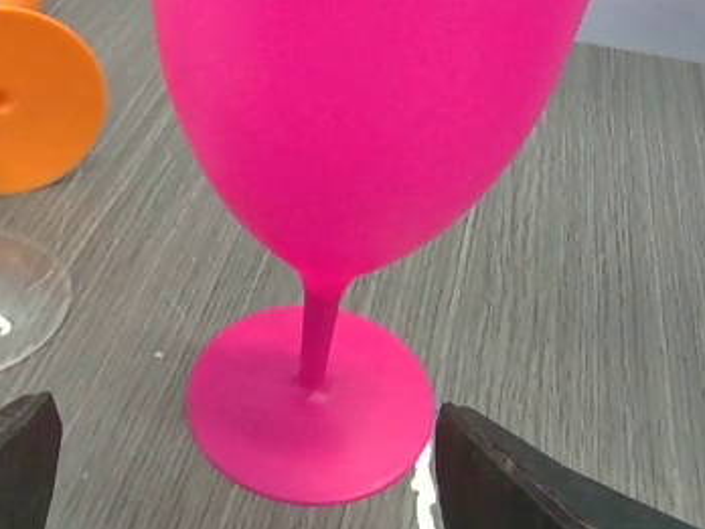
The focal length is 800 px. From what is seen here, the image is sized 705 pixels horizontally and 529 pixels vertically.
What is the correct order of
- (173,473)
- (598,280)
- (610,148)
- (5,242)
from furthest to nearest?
(610,148) > (598,280) > (5,242) > (173,473)

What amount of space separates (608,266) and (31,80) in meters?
0.217

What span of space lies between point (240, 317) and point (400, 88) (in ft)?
0.497

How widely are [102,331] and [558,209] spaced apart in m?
0.180

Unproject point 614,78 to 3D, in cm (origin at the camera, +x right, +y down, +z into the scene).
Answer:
(12.3, -8.8, 40.1)

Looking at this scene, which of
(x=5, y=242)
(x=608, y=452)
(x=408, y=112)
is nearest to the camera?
(x=408, y=112)

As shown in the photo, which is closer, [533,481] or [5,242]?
[533,481]

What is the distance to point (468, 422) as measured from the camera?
0.431 feet

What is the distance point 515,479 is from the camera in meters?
0.107

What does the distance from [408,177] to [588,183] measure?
8.47 inches

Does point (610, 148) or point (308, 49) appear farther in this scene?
point (610, 148)

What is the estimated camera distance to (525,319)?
0.276 meters

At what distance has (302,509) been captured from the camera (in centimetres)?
21.3

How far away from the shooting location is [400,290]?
28.0 centimetres

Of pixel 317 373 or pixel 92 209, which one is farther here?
pixel 92 209

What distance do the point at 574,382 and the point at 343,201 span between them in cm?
14.5

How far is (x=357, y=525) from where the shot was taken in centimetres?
21.2

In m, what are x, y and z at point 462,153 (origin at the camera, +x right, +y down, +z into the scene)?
(0.018, -0.019, 0.140)

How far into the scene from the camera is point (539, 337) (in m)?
0.271

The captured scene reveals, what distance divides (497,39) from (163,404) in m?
0.154

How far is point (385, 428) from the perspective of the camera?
0.234m

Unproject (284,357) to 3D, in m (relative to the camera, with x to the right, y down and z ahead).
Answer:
(-0.021, 0.029, 0.248)

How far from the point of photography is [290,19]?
0.385 ft
